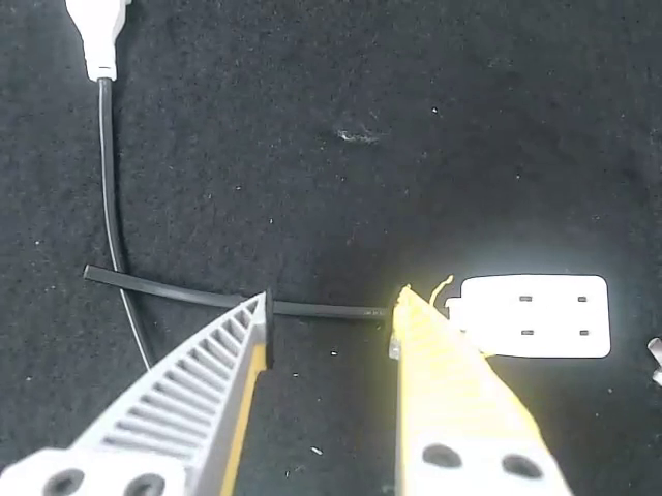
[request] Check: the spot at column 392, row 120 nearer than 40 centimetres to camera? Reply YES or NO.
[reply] YES
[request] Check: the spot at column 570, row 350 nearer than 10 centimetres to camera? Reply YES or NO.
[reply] NO
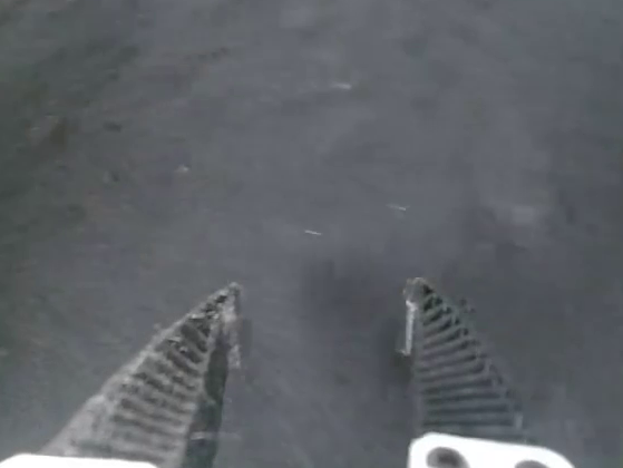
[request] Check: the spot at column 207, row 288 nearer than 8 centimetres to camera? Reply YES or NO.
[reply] NO
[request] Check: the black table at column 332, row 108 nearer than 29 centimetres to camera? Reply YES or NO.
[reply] YES
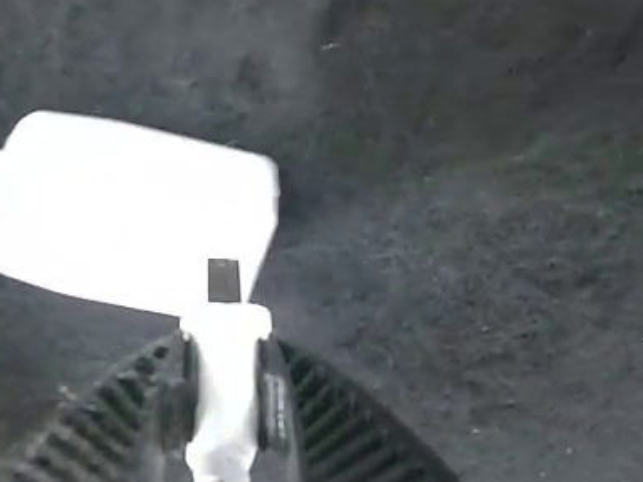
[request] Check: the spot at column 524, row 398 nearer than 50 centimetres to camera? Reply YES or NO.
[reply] YES
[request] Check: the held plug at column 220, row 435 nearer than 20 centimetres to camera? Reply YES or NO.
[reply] YES
